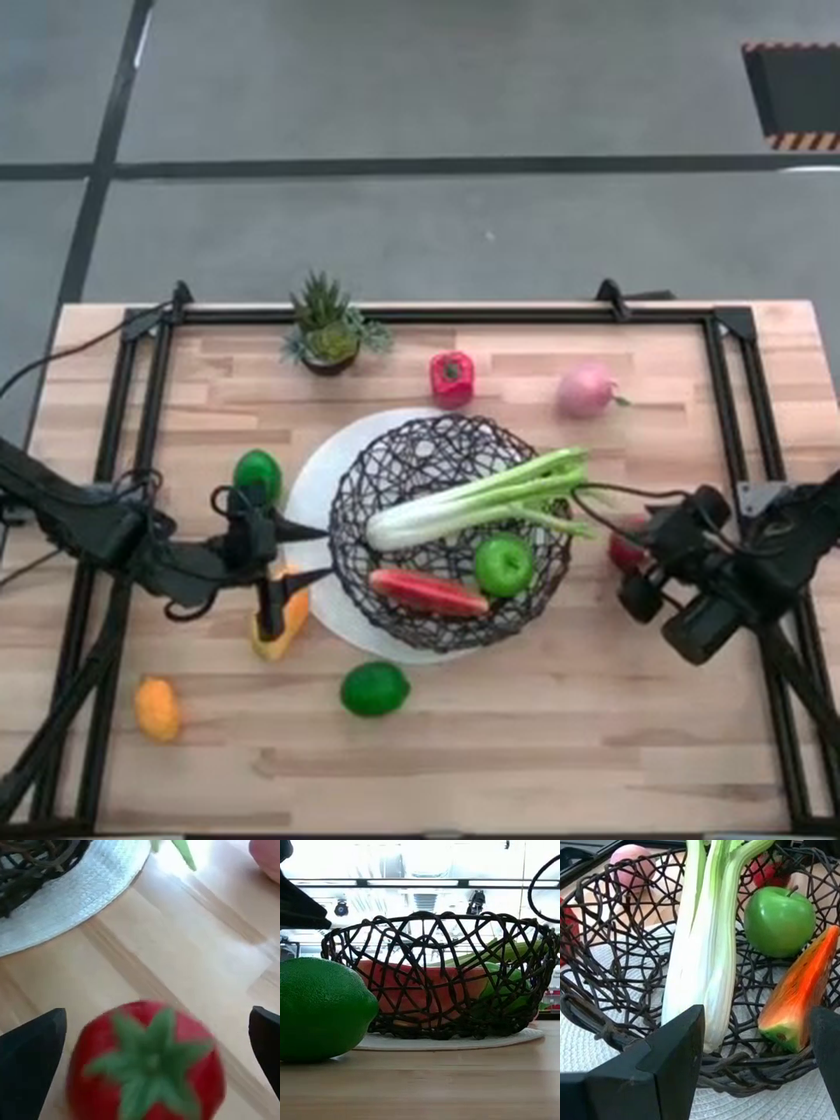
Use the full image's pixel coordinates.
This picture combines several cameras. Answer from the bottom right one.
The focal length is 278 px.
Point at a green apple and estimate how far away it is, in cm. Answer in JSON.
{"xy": [779, 920], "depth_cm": 29.0}
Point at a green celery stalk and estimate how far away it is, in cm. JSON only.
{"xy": [709, 940], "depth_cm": 22.5}
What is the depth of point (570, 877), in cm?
50.9
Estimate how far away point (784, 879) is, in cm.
38.0
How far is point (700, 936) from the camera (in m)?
0.23
